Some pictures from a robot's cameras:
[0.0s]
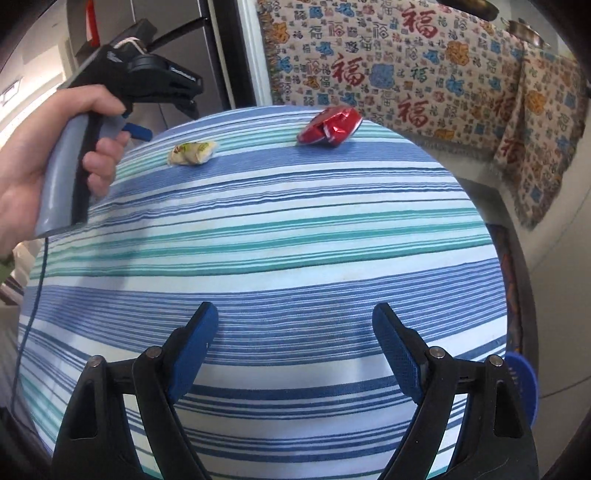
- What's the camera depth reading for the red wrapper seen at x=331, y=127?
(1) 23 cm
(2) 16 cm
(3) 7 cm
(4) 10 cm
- 1
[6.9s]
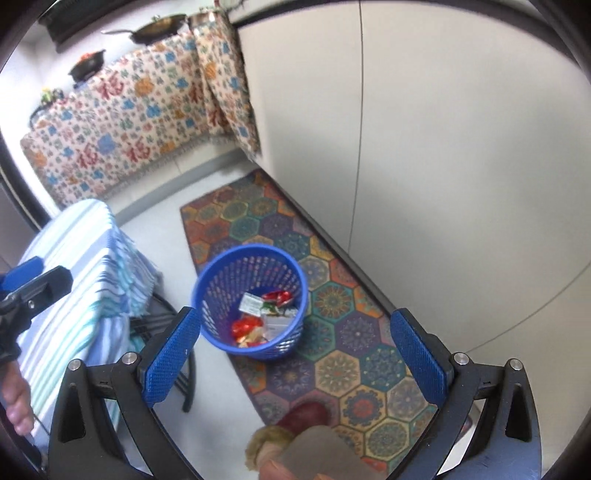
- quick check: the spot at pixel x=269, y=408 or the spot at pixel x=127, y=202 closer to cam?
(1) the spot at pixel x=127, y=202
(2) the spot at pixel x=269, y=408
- 2
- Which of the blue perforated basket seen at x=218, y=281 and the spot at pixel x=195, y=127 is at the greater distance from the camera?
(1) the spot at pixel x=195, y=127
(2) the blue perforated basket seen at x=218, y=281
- 1
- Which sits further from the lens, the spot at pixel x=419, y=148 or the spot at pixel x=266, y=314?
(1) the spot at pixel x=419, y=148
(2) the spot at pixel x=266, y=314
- 2
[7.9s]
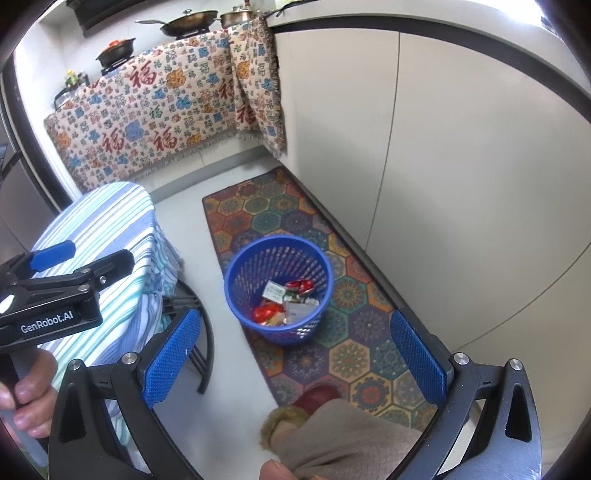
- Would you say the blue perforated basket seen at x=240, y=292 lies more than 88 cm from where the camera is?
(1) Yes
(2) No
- 2
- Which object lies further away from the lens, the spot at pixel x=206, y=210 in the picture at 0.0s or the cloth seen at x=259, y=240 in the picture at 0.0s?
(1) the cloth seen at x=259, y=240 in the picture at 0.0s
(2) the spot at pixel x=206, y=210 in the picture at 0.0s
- 2
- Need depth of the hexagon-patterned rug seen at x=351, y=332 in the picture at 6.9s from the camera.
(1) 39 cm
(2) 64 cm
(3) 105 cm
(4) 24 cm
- 2
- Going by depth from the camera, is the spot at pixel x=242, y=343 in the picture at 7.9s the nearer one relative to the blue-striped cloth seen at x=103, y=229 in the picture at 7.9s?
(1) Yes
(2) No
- 2
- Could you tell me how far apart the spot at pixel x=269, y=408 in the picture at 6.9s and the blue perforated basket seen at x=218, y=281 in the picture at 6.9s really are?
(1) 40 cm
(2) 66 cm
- 1
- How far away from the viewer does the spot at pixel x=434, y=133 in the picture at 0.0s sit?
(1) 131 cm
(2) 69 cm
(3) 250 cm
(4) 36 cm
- 2
